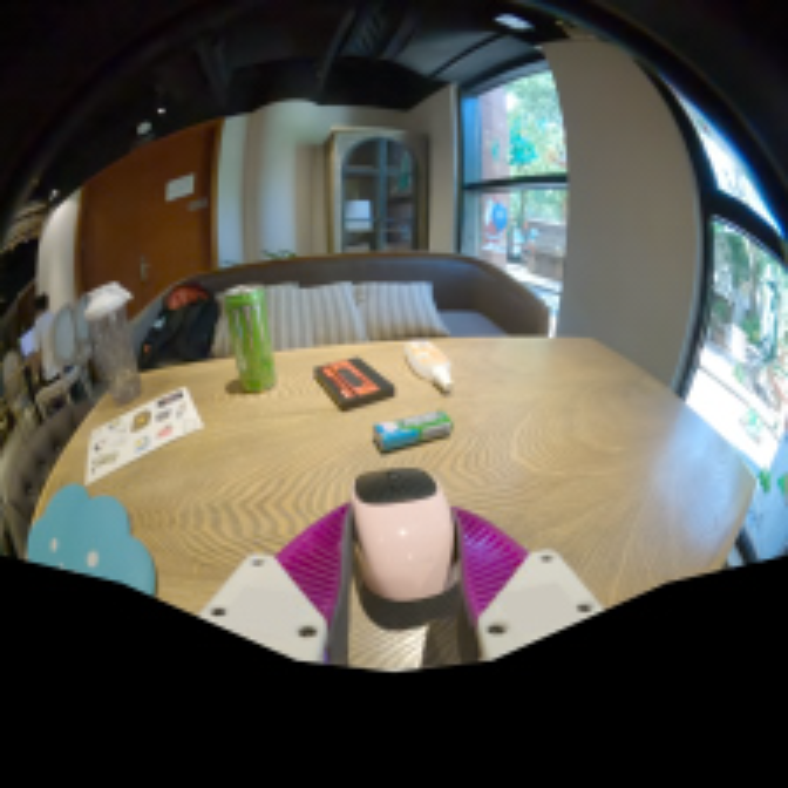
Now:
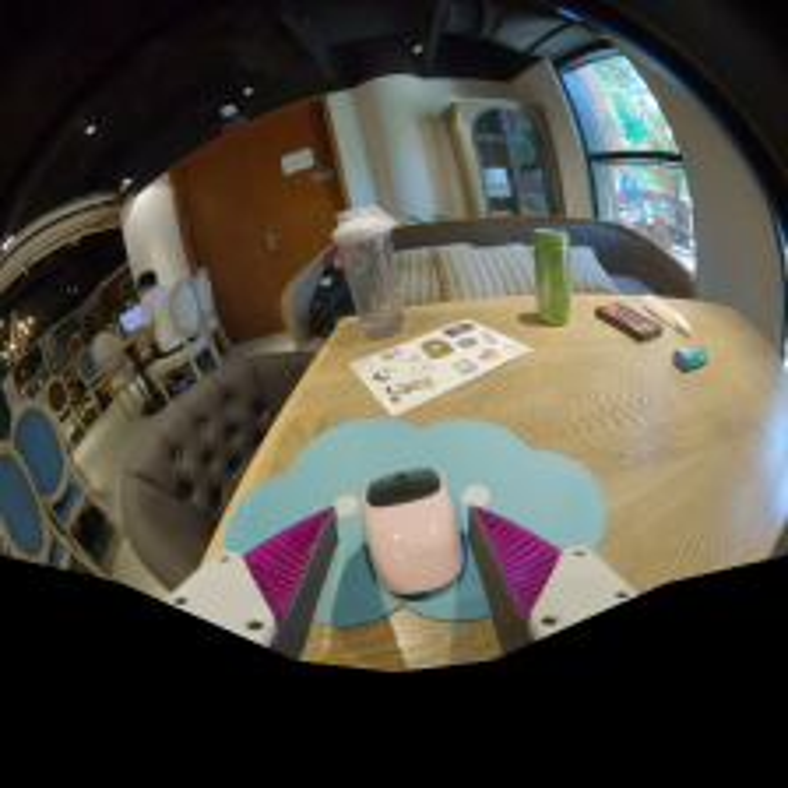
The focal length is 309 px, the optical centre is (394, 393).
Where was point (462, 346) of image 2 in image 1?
[157, 419]
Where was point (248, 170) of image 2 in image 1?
[138, 193]
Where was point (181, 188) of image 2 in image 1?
[85, 205]
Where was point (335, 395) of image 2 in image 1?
[75, 459]
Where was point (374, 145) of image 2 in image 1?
[250, 174]
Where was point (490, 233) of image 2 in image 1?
[320, 272]
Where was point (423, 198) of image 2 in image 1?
[284, 231]
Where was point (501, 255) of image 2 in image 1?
[320, 295]
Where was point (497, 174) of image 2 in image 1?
[360, 206]
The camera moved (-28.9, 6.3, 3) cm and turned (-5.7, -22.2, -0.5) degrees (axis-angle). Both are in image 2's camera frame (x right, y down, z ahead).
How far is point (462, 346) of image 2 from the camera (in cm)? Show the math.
Match in image 1: (157, 419)
Lens distortion: too large to triangulate
Depth: about 43.2 cm
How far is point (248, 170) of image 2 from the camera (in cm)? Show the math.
Match in image 1: (138, 193)
Lens distortion: too large to triangulate
Depth: about 217.2 cm
